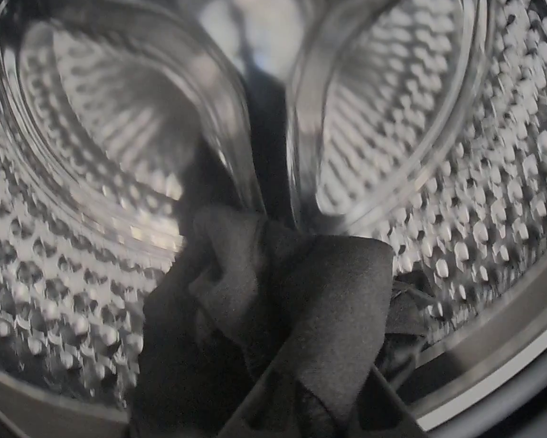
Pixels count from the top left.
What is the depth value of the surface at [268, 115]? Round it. 20cm
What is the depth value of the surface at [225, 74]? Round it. 17cm
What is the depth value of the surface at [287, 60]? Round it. 17cm
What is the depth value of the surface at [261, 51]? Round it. 16cm
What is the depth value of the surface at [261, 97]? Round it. 19cm
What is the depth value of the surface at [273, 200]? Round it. 26cm
